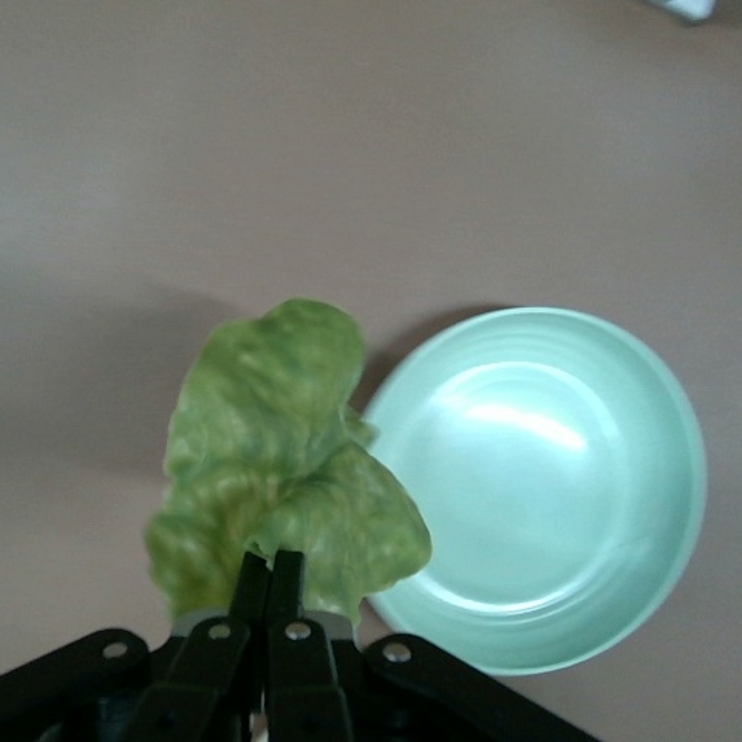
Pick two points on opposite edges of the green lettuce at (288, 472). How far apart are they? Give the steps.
Physical span ≈ 6.4 cm
Endpoints: (152, 519), (366, 446)
Span in the image = sqrt((366 - 152)^2 + (519 - 446)^2) = 226 px
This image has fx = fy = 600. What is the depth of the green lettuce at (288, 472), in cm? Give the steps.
Depth = focal length * physical span / span in the image = 600 * 6.4 / 226 = 17.0 cm
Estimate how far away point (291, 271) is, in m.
0.314
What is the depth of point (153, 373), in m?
0.308
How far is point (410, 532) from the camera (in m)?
0.174
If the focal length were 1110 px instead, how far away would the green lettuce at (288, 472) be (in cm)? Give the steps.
Depth = focal length * physical span / span in the image = 1110 * 6.4 / 226 = 31.4 cm
